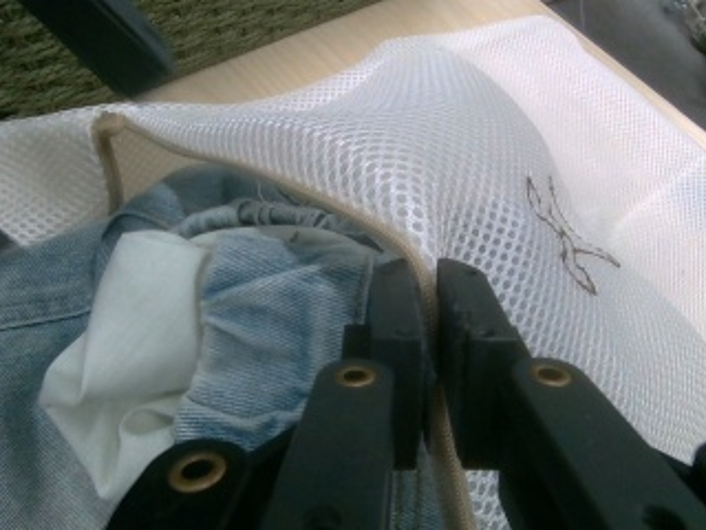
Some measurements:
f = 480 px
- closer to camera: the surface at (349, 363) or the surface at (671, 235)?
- The surface at (349, 363) is the nearer one.
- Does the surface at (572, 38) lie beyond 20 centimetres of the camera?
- yes
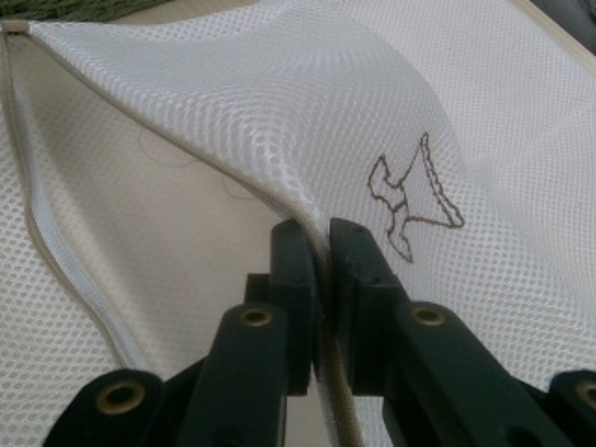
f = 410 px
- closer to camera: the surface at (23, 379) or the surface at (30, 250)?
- The surface at (23, 379) is the nearer one.
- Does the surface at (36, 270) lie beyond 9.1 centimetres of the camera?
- yes
